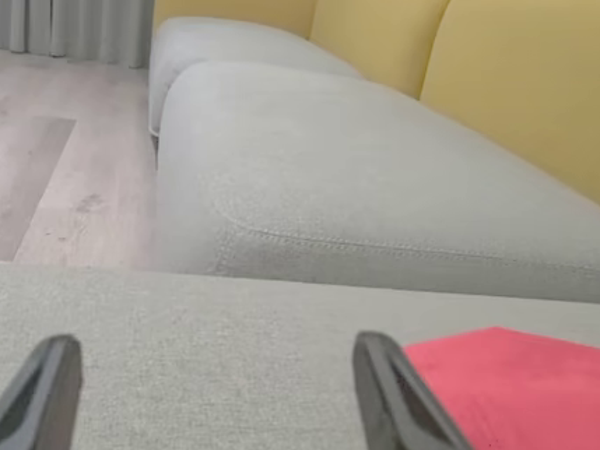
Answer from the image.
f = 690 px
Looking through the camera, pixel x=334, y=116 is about 1078 millimetres away.
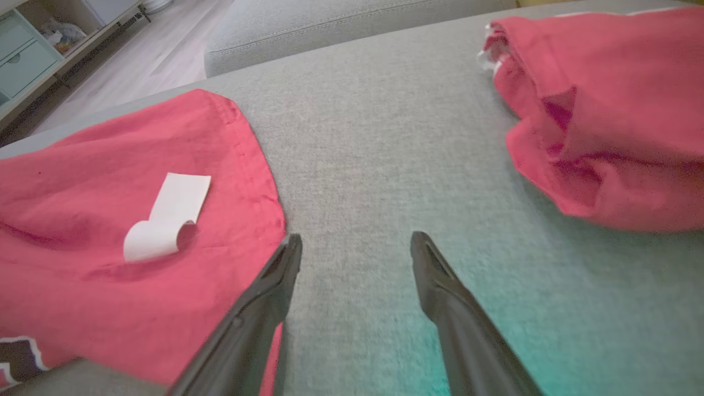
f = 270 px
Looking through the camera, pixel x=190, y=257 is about 137 millimetres away.
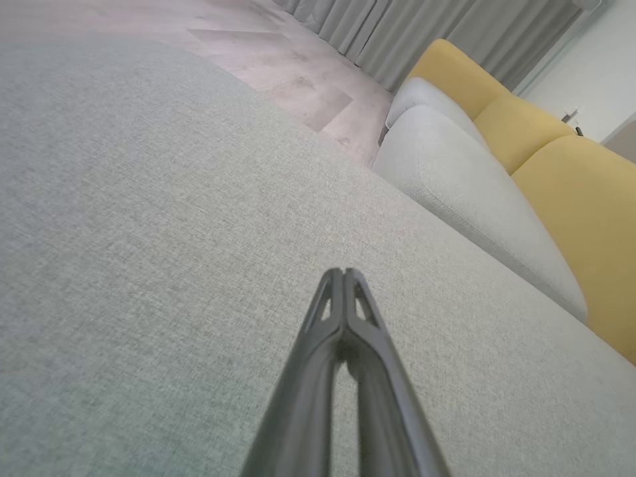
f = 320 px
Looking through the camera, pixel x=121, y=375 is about 123 millimetres away.
